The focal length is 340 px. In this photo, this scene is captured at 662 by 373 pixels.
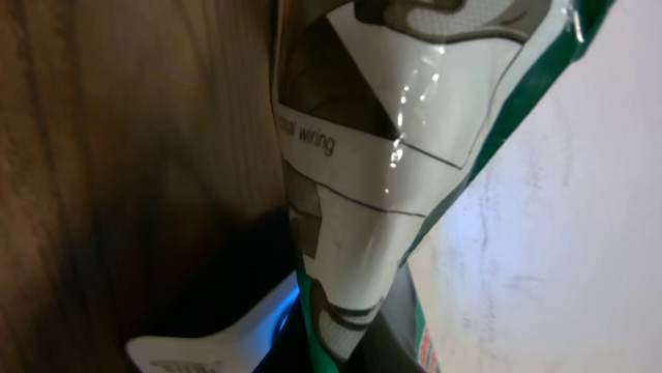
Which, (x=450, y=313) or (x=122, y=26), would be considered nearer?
(x=122, y=26)

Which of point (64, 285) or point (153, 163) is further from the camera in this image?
point (153, 163)

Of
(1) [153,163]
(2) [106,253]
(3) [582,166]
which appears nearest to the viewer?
(2) [106,253]

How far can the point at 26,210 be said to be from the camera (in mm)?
119

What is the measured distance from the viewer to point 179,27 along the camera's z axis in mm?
177

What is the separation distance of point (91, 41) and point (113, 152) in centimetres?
4.6

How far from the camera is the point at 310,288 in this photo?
2.50 inches

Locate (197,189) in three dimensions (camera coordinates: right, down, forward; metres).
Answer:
(-0.073, 0.002, 0.188)

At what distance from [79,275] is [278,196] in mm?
142

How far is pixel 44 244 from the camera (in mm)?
124

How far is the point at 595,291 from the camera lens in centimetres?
20.6

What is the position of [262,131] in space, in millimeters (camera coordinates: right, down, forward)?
(-47, -39, 241)

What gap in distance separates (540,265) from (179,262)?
8.71 inches

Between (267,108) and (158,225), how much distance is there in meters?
0.117

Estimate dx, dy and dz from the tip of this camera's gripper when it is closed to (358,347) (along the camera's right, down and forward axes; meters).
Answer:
(0.006, -0.003, -0.028)

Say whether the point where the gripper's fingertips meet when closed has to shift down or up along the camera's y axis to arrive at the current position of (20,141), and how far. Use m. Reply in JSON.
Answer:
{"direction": "up", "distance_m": 0.050}

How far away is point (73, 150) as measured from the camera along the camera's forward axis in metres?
0.133

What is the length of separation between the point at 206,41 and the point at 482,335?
27.4 cm

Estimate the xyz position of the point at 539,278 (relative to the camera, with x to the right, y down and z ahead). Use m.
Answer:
(0.139, 0.061, 0.219)

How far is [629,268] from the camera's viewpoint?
0.644 feet

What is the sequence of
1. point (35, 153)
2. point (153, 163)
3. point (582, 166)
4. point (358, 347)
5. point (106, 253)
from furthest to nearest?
point (582, 166)
point (153, 163)
point (106, 253)
point (35, 153)
point (358, 347)

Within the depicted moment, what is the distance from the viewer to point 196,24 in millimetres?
186

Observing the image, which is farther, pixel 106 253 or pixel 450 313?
pixel 450 313

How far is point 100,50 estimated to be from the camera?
0.463ft

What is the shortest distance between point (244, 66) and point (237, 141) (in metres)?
0.051

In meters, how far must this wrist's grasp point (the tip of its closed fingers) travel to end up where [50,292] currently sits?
0.110

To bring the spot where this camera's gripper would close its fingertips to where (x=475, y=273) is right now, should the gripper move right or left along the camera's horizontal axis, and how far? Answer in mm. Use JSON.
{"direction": "right", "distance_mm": 105}
